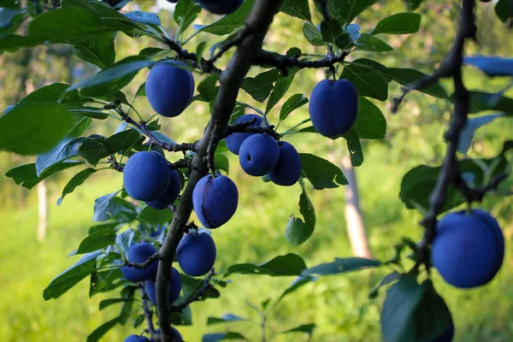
Looking at the blue plum located at (468,248), how wide is it? Roughly is fine.
40 millimetres.
Which is nearer in depth, the cluster of plums located at (265,154) or the green leaf located at (112,77)?
The green leaf.
